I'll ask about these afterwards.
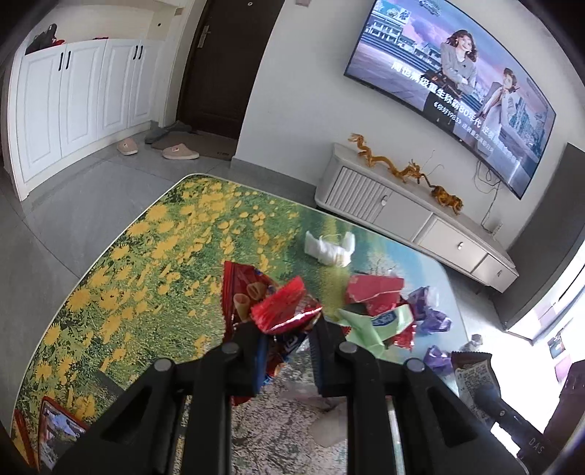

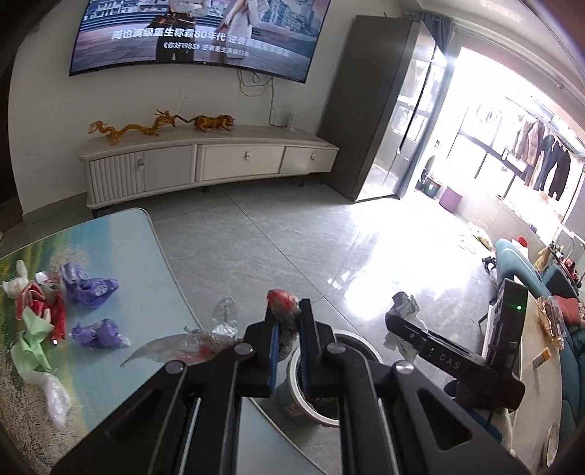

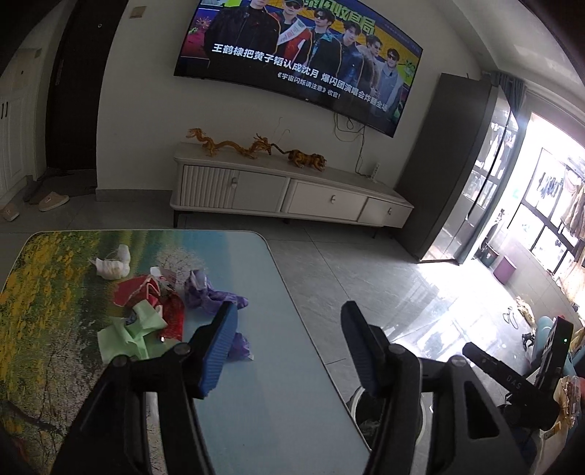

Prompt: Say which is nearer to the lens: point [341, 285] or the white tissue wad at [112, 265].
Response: In this photo, of point [341, 285] and the white tissue wad at [112, 265], the one closer to the camera is the white tissue wad at [112, 265].

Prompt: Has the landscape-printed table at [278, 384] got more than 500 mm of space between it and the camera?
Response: Nope

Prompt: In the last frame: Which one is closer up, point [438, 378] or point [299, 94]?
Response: Of point [438, 378] and point [299, 94], the shallower in depth is point [438, 378].

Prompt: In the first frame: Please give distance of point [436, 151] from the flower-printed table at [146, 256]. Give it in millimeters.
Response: As the crow flies, point [436, 151] to the flower-printed table at [146, 256] is 1477 mm.

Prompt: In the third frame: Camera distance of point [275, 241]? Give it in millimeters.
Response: Along the camera's viewing axis, point [275, 241] is 1330 mm out.

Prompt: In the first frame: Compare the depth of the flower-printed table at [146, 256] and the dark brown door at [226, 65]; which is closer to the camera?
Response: Weighing the flower-printed table at [146, 256] against the dark brown door at [226, 65] for camera distance, the nearer is the flower-printed table.

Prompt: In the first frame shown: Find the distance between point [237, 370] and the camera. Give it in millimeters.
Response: The distance between the lens and point [237, 370] is 69 mm.

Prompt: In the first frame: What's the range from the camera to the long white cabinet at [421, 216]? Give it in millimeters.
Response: The camera sees the long white cabinet at [421, 216] at a depth of 1083 mm.

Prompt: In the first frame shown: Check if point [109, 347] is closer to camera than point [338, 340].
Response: Nope

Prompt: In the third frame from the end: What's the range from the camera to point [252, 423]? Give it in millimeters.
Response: Point [252, 423] appears at a camera distance of 143 mm.

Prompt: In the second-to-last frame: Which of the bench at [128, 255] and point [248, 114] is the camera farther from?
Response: In terms of distance to the camera, between the bench at [128, 255] and point [248, 114] the larger belongs to point [248, 114].

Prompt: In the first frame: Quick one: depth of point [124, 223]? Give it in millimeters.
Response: Judging by eye, point [124, 223] is 823 mm from the camera.

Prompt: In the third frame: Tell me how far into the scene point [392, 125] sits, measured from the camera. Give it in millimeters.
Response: Point [392, 125] is at a depth of 1388 mm.

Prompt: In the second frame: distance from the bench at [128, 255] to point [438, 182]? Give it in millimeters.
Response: The distance separating the bench at [128, 255] and point [438, 182] is roughly 4035 mm.

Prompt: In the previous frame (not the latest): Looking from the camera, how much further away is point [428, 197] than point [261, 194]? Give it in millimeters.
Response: Along the optical axis, point [428, 197] lies beyond point [261, 194] by 1570 mm.

